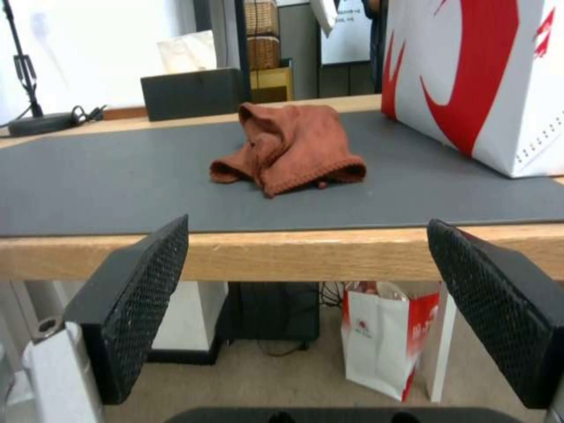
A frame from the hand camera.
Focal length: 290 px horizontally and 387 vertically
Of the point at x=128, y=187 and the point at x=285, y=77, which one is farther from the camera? the point at x=285, y=77
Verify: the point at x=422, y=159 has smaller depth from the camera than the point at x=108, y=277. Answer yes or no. no
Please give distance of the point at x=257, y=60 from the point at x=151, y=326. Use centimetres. 236.1 centimetres
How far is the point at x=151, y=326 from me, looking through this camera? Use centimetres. 8.9 centimetres
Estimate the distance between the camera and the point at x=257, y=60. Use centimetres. 225.4 centimetres
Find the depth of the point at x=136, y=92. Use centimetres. 82.9 centimetres
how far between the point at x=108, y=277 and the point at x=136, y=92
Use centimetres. 88.2 centimetres
